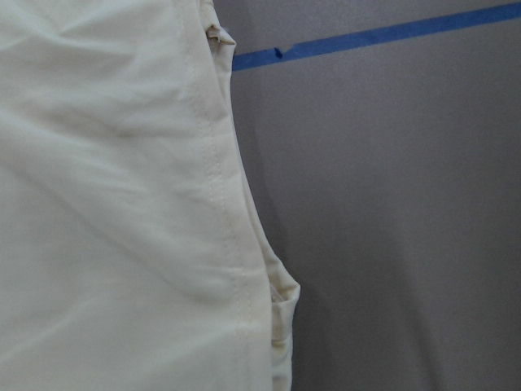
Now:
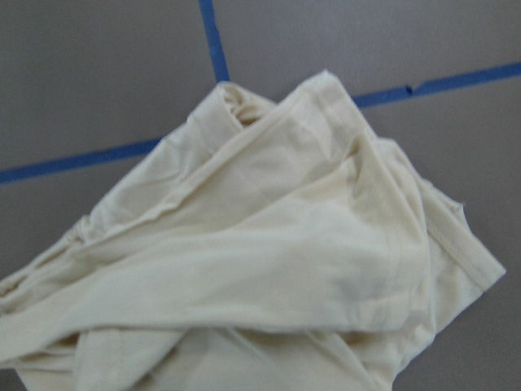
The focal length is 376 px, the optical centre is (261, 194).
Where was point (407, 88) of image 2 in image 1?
[276, 51]
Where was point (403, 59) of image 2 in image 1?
[274, 20]
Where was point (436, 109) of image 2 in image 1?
[308, 76]
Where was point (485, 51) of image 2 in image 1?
[369, 12]
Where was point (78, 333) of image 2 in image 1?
out of view
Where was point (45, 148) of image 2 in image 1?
out of view
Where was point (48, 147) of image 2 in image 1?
out of view
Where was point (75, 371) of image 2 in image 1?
out of view
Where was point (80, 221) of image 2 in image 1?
out of view
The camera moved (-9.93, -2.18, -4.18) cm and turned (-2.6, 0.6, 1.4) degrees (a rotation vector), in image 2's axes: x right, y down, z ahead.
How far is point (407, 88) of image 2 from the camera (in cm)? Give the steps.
In image 1: (276, 51)
Lens distortion: small
With the camera's turn undone = (276, 51) rotated by (2.6, -0.6, -1.4) degrees = (269, 31)
Parallax in x = 269 − 407 = -138 px
Pixels from centre = 269 − 261 = 8 px
Depth = (focal length × move right − pixels from centre × move ahead) ÷ parallax = (376 × (-9.93) − 8 × (-4.18)) ÷ (-138) = (-3733.68 − (-33.44)) ÷ (-138) = -3700.24 ÷ (-138) = 26.8 cm
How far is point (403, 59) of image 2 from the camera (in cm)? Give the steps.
In image 1: (274, 20)
Lens distortion: small
With the camera's turn undone = (274, 20) rotated by (2.6, -0.6, -1.4) degrees = (266, -1)
Parallax in x = 266 − 403 = -137 px
Pixels from centre = 266 − 261 = 5 px
Depth = (focal length × move right − pixels from centre × move ahead) ÷ parallax = (376 × (-9.93) − 5 × (-4.18)) ÷ (-137) = (-3733.68 − (-20.9)) ÷ (-137) = -3712.78 ÷ (-137) = 27.1 cm
